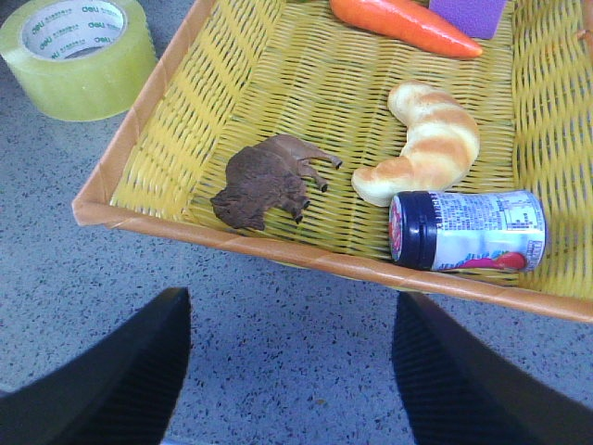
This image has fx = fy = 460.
The small can width (metres)? Answer: 0.04 metres
Distance of the croissant from the lens (metres)? Answer: 0.30 metres
